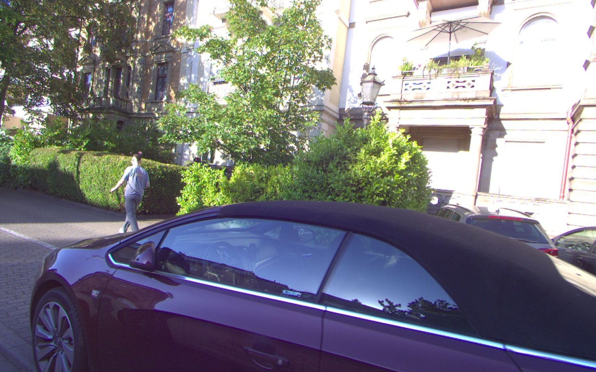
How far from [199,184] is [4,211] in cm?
539

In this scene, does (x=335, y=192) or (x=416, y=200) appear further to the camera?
(x=416, y=200)

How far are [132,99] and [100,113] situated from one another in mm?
2127

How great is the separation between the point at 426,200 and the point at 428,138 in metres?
5.27

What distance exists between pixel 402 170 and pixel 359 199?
3.44ft

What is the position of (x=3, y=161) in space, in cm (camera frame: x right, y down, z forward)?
(-1240, -99, 1433)

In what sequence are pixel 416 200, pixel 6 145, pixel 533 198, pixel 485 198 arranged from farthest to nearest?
pixel 6 145
pixel 485 198
pixel 533 198
pixel 416 200

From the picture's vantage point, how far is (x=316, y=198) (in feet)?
22.2

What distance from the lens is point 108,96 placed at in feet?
77.5

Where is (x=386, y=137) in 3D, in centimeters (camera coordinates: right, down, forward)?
(180, -96, 712)

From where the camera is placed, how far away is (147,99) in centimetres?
2196

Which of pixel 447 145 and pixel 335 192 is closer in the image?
pixel 335 192

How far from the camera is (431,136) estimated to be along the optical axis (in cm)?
1315

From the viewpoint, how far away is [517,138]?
11.8 m

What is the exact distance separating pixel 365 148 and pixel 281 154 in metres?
4.02

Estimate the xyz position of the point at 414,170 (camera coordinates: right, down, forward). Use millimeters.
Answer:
(2491, -315, 7489)

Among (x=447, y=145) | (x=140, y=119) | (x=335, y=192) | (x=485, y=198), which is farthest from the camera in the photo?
(x=140, y=119)

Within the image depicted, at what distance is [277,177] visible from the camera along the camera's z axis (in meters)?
7.48

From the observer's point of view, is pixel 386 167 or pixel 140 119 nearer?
pixel 386 167

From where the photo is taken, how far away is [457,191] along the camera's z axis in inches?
495

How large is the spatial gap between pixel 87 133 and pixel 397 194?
14.2 m

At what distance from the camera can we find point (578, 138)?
9.75 metres

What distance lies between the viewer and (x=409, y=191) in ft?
25.5
